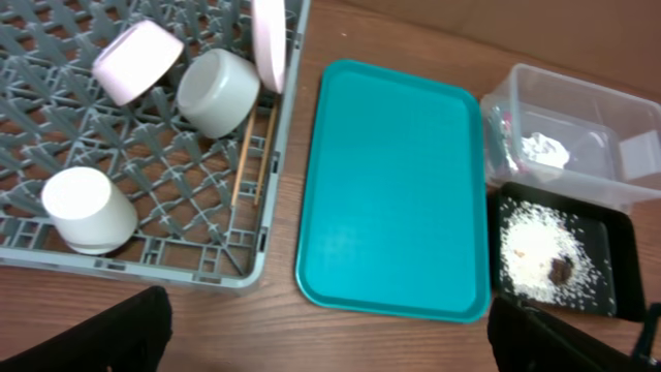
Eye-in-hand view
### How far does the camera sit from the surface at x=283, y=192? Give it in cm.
50.4 cm or so.

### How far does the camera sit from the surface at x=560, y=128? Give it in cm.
66.9 cm or so.

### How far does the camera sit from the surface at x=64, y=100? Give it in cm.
45.3 cm or so.

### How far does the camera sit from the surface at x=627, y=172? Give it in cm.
63.5 cm or so.

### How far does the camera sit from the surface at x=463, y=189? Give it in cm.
57.6 cm or so.

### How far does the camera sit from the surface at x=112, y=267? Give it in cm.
34.2 cm or so.

